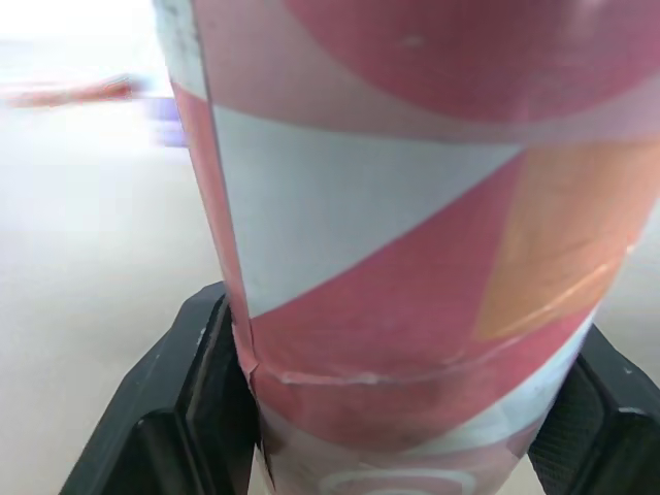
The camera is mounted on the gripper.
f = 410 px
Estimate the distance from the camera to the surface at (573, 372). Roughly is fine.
Around 6 cm.
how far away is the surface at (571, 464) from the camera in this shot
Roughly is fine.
Estimated at 6 cm.
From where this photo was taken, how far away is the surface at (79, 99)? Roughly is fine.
Somewhere near 41 cm.
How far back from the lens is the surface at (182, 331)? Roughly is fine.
7 cm from the camera.
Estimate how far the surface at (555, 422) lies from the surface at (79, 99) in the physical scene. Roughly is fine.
Straight line: 49 cm.
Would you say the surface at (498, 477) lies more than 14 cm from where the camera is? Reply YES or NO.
NO.
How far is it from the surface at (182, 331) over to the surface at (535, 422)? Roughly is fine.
Just about 6 cm.
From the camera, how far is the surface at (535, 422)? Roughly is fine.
6 cm.
